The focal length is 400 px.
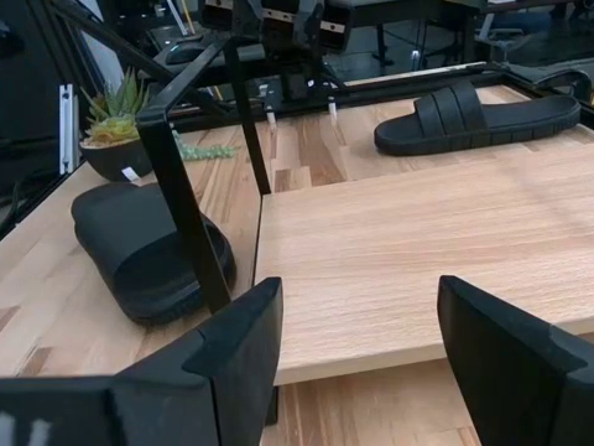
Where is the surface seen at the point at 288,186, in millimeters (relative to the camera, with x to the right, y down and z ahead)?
(-8, -44, 490)

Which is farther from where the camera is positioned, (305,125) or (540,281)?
(305,125)

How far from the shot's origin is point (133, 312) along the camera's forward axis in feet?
1.036

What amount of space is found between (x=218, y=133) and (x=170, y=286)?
0.434m

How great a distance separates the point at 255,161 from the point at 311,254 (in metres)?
0.131

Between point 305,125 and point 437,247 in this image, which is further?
point 305,125

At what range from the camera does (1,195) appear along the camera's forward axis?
2.223ft

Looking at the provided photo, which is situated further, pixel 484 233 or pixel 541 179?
pixel 541 179

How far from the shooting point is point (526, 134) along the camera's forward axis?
18.94 inches

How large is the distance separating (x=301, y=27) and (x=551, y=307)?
1.334 ft

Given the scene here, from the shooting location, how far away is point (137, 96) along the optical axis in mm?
584

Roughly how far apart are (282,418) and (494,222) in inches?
7.71

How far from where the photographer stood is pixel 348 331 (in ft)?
0.724

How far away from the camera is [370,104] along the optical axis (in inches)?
28.26

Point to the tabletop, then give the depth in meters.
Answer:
(483,236), 0.271 meters

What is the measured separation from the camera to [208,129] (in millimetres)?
743

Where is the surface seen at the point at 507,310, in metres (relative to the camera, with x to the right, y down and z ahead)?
(0.044, 0.018, 0.080)

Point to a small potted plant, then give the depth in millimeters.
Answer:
[116, 118], 563 millimeters

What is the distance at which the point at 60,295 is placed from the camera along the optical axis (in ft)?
1.239
